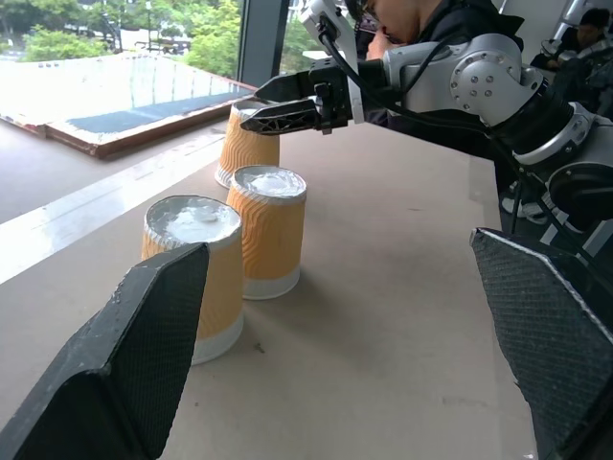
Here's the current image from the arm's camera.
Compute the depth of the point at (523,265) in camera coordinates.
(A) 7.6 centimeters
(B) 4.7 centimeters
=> A
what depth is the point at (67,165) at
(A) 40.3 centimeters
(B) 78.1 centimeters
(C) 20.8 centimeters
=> A
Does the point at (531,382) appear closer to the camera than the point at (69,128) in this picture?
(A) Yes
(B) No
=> A
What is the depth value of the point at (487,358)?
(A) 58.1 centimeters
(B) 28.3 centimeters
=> B
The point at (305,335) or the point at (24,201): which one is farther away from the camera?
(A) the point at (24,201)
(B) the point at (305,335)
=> A
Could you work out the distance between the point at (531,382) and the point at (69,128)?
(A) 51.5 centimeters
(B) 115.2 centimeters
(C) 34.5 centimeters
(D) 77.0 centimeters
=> A
